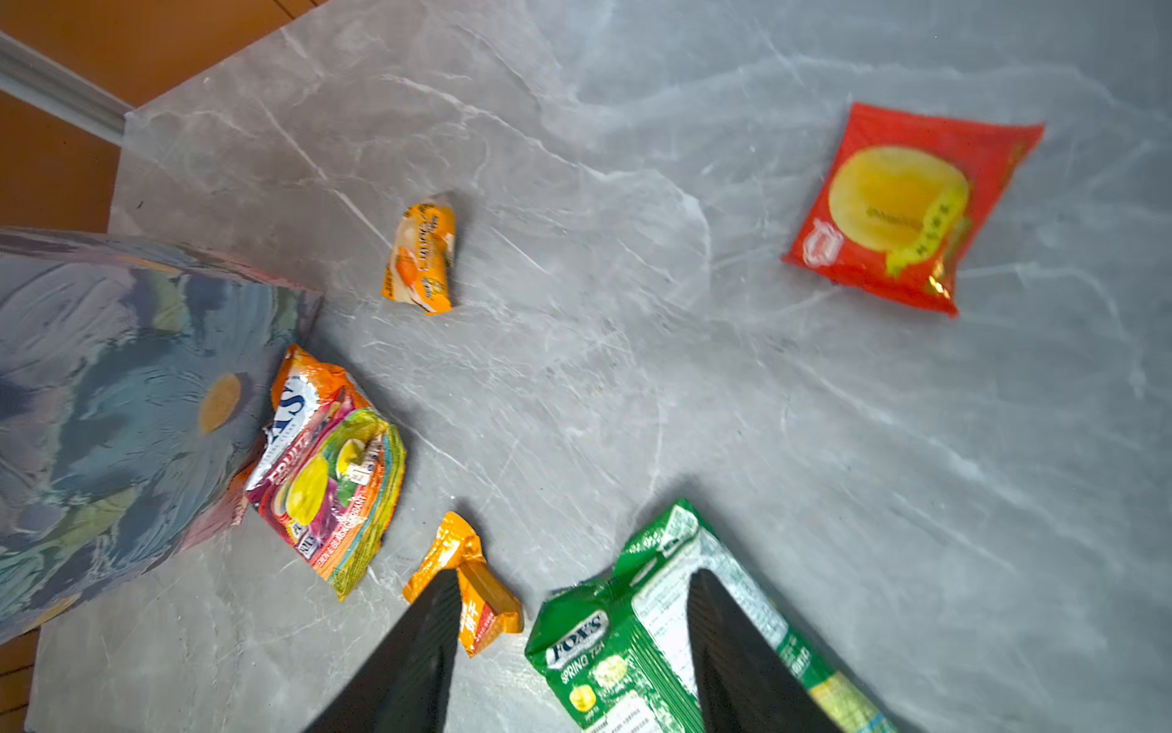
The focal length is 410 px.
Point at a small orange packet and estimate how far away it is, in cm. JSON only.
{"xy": [412, 281], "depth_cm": 31.3}
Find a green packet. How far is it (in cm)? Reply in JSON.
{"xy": [608, 647], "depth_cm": 21.9}
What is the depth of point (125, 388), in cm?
20.7
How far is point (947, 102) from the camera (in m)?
0.233
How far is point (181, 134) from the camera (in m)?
0.524
